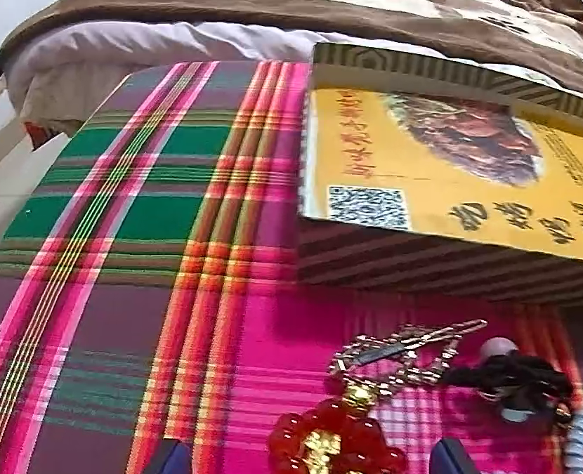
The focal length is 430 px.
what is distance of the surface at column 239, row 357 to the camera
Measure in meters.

0.149m

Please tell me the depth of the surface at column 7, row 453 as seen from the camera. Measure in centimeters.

11.3cm

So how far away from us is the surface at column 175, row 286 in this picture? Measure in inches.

6.8in

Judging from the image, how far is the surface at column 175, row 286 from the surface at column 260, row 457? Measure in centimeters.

8.0cm

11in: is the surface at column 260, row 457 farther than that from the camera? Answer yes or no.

No

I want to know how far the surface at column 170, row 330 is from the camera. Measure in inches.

6.2in

